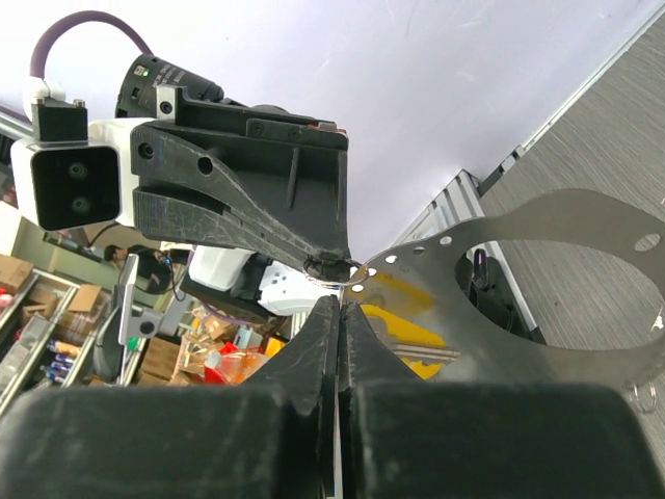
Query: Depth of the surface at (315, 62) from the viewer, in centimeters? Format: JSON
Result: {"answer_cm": 63.3}
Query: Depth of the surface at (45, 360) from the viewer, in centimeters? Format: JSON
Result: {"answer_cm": 341.0}
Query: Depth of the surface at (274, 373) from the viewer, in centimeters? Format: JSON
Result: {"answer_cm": 8.5}
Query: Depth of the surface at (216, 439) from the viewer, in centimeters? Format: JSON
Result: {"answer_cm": 3.2}
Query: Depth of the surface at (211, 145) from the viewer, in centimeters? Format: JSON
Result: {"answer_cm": 21.2}
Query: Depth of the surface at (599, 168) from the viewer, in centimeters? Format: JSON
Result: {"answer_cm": 49.3}
